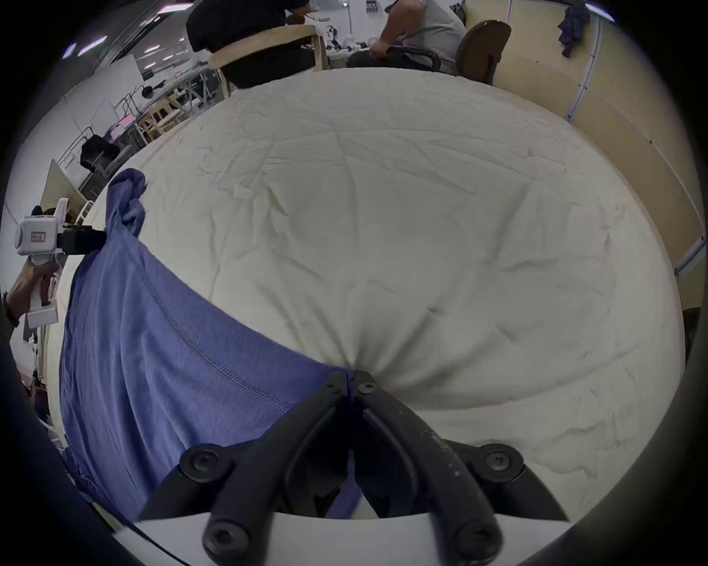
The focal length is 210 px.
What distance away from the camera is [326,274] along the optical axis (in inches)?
4.69

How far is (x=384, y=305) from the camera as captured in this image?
0.11 m

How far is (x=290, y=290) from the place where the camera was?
0.12 meters

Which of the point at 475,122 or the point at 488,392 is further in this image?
the point at 475,122

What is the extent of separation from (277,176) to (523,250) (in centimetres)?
20.8

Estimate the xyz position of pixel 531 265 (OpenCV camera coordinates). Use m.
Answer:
(0.121, -0.012, 0.110)

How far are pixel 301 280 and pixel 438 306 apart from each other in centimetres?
7.8

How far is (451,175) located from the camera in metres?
0.15

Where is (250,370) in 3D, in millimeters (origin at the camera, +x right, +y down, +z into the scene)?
(-55, 46, 97)

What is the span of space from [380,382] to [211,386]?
10.5 centimetres

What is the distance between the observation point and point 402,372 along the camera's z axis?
0.09 meters

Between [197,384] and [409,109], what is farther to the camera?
[409,109]

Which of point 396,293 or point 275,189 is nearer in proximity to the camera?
point 396,293

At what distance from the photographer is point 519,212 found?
128mm

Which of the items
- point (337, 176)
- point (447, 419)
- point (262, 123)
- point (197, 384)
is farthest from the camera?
point (262, 123)

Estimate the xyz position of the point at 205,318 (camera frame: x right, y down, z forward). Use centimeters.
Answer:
(-9.3, 2.2, 10.8)

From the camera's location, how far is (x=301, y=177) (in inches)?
6.25

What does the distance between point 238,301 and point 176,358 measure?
0.227 ft

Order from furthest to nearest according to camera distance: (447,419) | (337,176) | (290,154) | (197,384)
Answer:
(290,154)
(337,176)
(197,384)
(447,419)

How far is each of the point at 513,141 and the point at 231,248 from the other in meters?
0.34

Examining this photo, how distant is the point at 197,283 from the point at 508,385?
209mm

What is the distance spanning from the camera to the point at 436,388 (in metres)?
0.09

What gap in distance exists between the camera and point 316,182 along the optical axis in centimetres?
15.4
